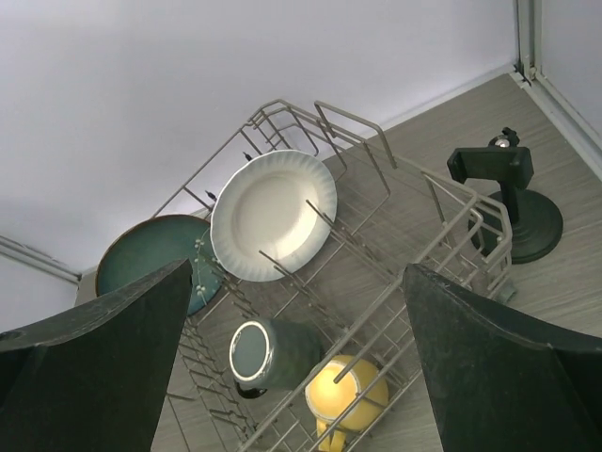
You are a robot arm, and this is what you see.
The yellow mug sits 36 cm from the camera.
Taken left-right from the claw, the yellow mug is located 3 cm right.
